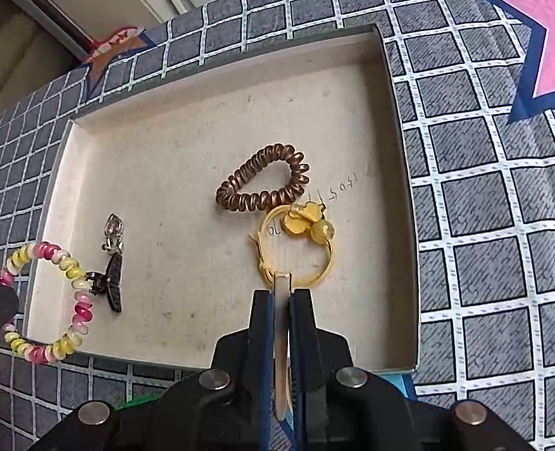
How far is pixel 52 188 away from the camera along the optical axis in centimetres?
30.6

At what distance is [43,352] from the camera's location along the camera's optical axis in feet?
0.518

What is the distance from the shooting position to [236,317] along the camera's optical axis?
23.0 cm

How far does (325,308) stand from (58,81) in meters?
0.452

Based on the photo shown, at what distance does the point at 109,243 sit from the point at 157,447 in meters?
0.245

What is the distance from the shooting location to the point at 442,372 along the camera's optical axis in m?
0.179

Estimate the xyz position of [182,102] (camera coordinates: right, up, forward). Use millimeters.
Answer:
(-79, 102, 305)

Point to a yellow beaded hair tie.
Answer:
(298,245)

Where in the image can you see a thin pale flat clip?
(283, 343)

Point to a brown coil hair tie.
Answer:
[263,178]

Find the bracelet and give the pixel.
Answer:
(61, 273)

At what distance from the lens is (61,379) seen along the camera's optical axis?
10.78 inches

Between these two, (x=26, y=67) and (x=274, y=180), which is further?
(x=26, y=67)

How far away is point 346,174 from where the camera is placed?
0.760 feet

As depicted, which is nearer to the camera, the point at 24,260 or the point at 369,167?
the point at 24,260

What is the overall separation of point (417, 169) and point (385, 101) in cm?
5.2

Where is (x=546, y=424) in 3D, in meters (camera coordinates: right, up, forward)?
(0.138, -0.105, 0.146)

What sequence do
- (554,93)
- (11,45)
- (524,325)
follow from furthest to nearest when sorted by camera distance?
(11,45), (554,93), (524,325)

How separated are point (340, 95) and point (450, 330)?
0.166m

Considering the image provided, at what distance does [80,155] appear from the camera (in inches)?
13.17

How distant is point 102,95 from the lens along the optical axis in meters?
0.371
